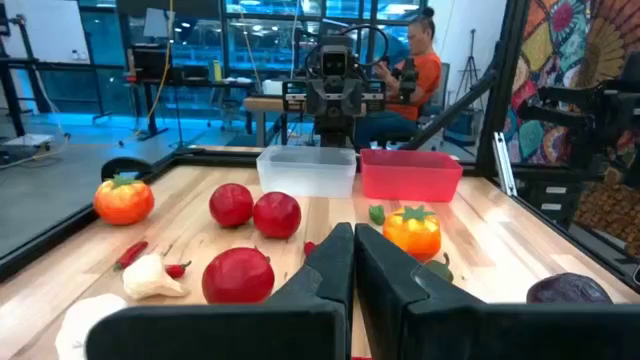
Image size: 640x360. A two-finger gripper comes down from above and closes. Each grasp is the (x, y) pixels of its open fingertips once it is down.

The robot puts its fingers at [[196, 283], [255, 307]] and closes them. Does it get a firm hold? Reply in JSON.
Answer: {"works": true}

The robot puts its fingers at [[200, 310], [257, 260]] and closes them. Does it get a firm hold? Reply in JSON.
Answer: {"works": true}

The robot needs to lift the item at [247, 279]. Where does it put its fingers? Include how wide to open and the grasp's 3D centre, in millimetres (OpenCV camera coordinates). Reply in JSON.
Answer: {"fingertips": [[190, 292], [283, 279]], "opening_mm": 89, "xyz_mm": [-82, 99, 315]}

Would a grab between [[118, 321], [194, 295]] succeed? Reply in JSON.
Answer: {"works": false, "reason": "misses"}

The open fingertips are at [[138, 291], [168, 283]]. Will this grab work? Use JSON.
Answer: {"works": false, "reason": "too_narrow"}

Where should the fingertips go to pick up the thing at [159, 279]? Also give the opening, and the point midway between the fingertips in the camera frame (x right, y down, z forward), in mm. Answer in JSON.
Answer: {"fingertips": [[117, 296], [183, 277]], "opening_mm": 63, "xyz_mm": [-183, 110, 343]}

